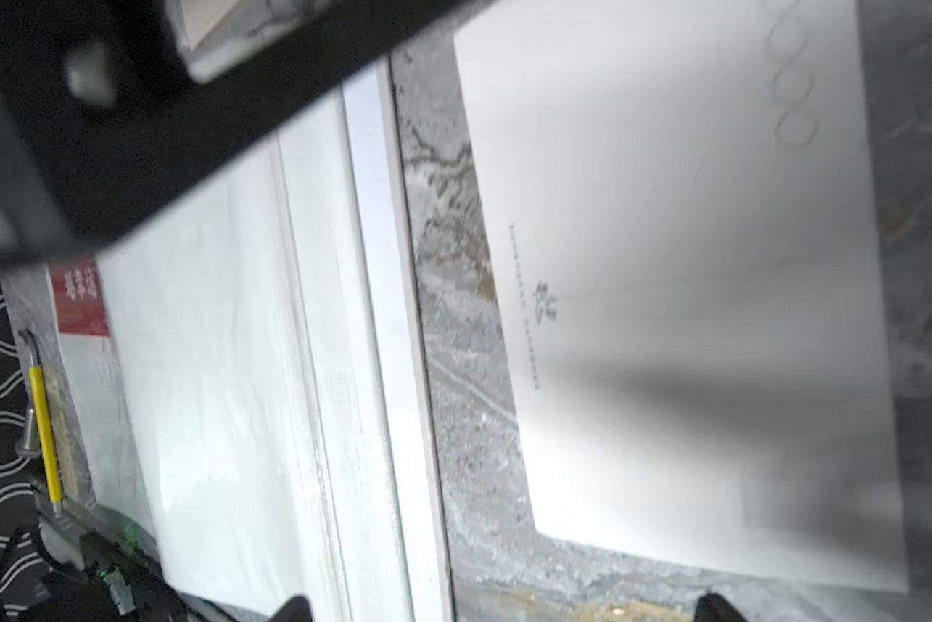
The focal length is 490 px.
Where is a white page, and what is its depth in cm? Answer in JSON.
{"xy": [662, 75], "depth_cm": 11.3}
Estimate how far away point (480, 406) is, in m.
0.163
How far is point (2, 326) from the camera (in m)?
0.552
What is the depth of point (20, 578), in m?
0.570
